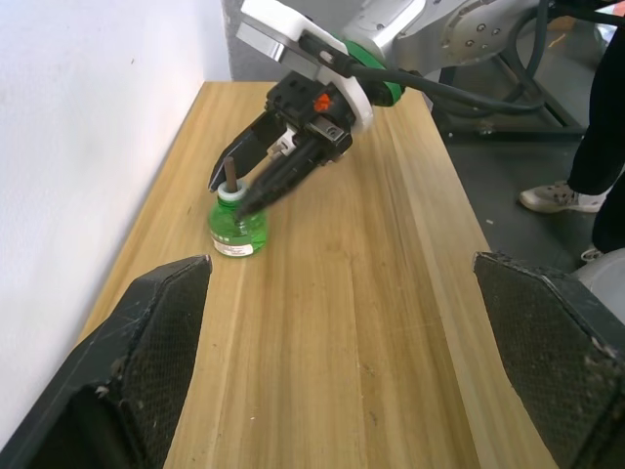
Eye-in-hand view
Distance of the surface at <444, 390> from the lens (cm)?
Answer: 22.4
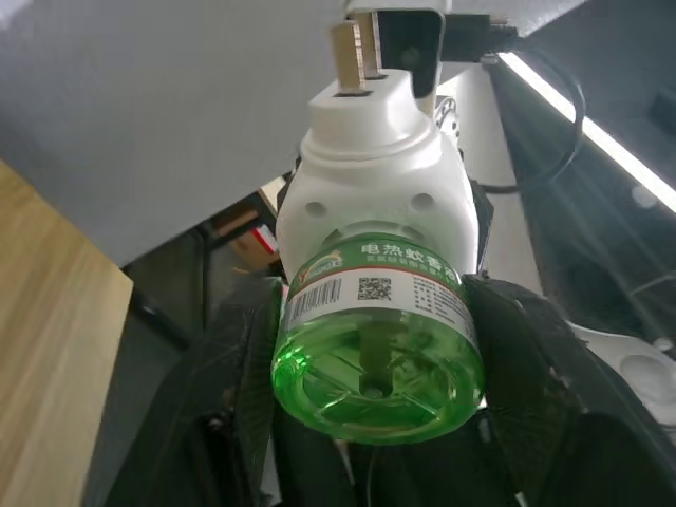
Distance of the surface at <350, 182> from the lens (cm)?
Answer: 9.8
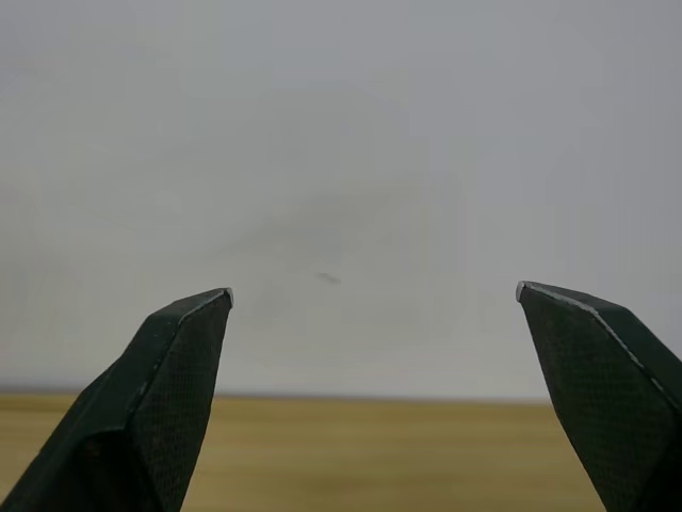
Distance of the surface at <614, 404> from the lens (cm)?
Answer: 6.7
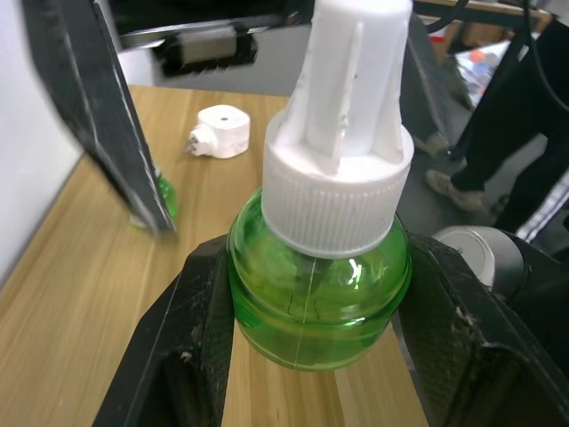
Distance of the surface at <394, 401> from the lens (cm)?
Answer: 23.2
